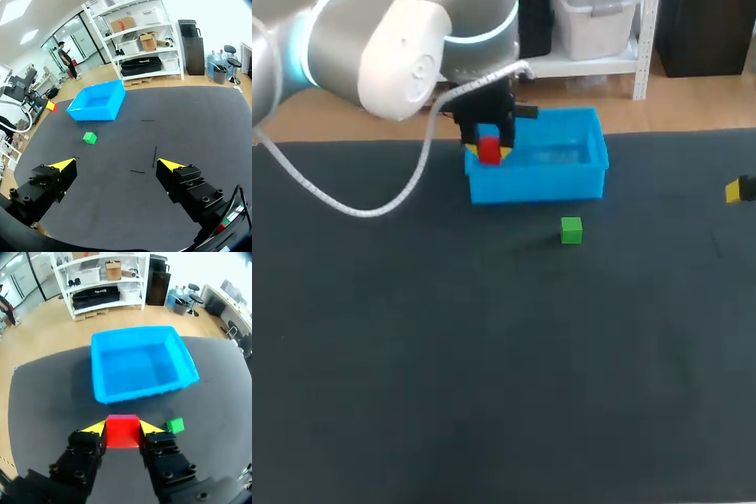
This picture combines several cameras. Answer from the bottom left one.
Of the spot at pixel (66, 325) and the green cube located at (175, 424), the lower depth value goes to the green cube located at (175, 424).
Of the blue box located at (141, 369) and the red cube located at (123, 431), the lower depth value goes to the red cube.
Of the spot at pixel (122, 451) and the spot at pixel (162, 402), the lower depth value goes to the spot at pixel (122, 451).
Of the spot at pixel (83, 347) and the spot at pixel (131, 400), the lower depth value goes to the spot at pixel (131, 400).
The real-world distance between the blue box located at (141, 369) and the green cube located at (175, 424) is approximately 7 in.
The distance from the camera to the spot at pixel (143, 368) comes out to 12 in.
